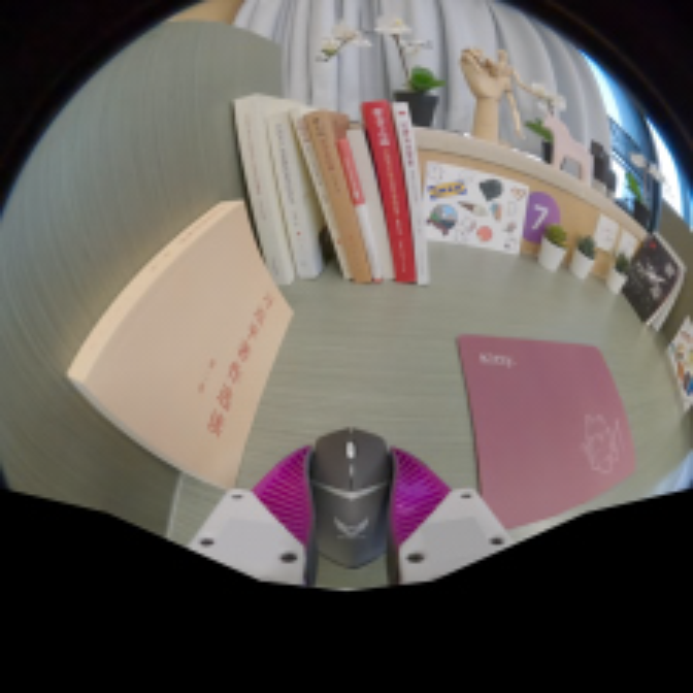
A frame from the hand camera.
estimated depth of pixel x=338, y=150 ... 9 inches
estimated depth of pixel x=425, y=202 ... 17 inches
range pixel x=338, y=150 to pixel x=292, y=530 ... 13 inches
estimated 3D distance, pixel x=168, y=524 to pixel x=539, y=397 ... 15 inches
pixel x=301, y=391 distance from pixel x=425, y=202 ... 15 inches
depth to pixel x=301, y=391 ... 10 inches
